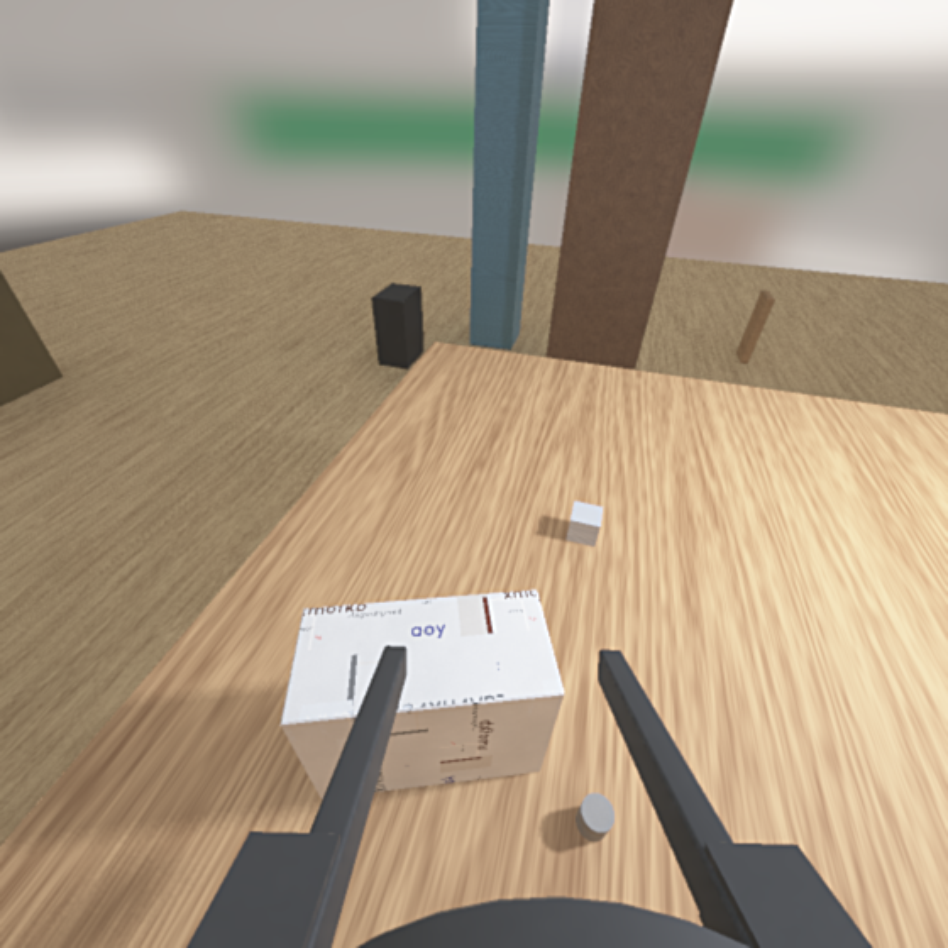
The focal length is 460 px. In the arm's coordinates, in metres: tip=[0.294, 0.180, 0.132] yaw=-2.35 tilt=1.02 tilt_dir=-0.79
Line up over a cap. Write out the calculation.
Cap: at (595, 816)
Going straight down, the gripper lands at: (486, 785)
Error right in the picture ≈ 0.055 m
Error up in the picture ≈ -0.019 m
Picture right, in the arm's axes = (cos(yaw), sin(yaw)) = (cos(-2.35), sin(-2.35)) = (-0.703, -0.711)
Picture up, in the arm's axes = (-sin(yaw), cos(yaw)) = (0.711, -0.703)
Move = error right × picture right + error up × picture up = 0.055 × (-0.703, -0.711) + (-0.019) × (0.711, -0.703) = (-0.052, -0.026) m
Goal = tip + move = (0.294, 0.180) + (-0.052, -0.026) = (0.242, 0.154) m
Length of the move = √((-0.052)² + (-0.026)²) = 0.058 m
Lined up already (within 0.02 m)? 0.058 ≥ 0.02, so no
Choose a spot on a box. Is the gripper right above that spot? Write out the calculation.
Box: at (452, 689)
Going straight down, the gripper lands at: (486, 785)
Error right in the picture ≈ -0.019 m
Error up in the picture ≈ 0.008 m
Picture right, in the arm's axes = (cos(yaw), sin(yaw)) = (cos(-2.35), sin(-2.35)) = (-0.703, -0.711)
Picture up, in the arm's axes = (-sin(yaw), cos(yaw)) = (0.711, -0.703)
Move = error right × picture right + error up × picture up = -0.019 × (-0.703, -0.711) + 0.008 × (0.711, -0.703) = (0.019, 0.008) m
Goal = tip + move = (0.294, 0.180) + (0.019, 0.008) = (0.313, 0.188) m
Length of the move = √(0.019² + 0.008²) = 0.021 m
Lined up (within 0.02 m)? 0.021 ≥ 0.02, so no
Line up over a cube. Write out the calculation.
Cube: at (584, 523)
Going straight down, the gripper lands at: (486, 785)
Error right in the picture ≈ 0.084 m
Error up in the picture ≈ 0.188 m
Picture right, in the arm's axes = (cos(yaw), sin(yaw)) = (cos(-2.35), sin(-2.35)) = (-0.703, -0.711)
Picture up, in the arm's axes = (-sin(yaw), cos(yaw)) = (0.711, -0.703)
Move = error right × picture right + error up × picture up = 0.084 × (-0.703, -0.711) + 0.188 × (0.711, -0.703) = (0.075, -0.192) m
Goal = tip + move = (0.294, 0.180) + (0.075, -0.192) = (0.369, -0.012) m
Length of the move = √(0.075² + (-0.192)²) = 0.206 m
Lined up already (within 0.02 m)? 0.206 ≥ 0.02, so no
